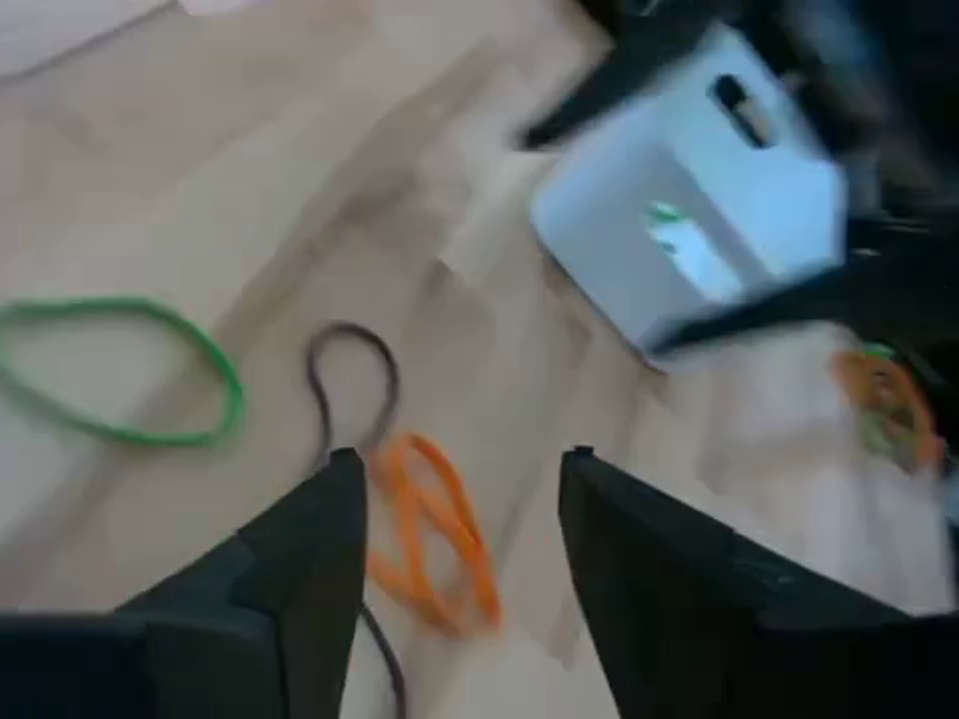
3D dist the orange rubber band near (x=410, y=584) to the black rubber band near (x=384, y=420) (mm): 57
